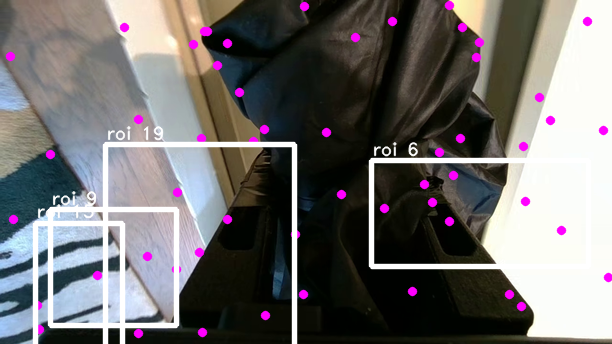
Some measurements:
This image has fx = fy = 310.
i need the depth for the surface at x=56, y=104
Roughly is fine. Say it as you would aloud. four hundred sixty-two millimetres
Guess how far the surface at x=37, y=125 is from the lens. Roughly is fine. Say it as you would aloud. four hundred sixty-seven millimetres
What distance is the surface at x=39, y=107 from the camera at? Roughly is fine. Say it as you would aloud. four hundred fifty-eight millimetres
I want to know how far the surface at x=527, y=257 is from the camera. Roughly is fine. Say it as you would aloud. two hundred fifty-eight millimetres
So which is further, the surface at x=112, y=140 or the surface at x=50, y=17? the surface at x=112, y=140
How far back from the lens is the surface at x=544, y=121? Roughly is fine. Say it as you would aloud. one hundred eighty-six millimetres
